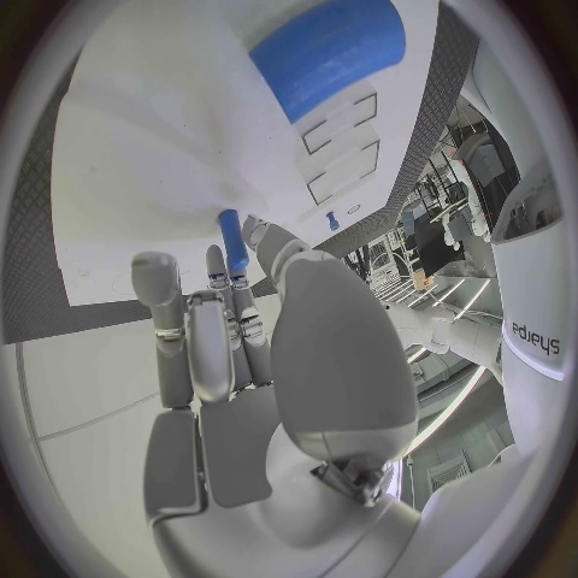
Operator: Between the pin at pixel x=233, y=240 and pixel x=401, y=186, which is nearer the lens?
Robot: the pin at pixel x=233, y=240
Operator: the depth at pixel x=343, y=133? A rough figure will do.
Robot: 10 centimetres, roughly.
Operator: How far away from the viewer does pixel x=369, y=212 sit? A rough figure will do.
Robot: The depth is 30 centimetres.
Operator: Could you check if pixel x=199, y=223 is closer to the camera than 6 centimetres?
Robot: no
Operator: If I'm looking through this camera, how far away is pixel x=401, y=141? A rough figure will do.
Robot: 12 centimetres or so.
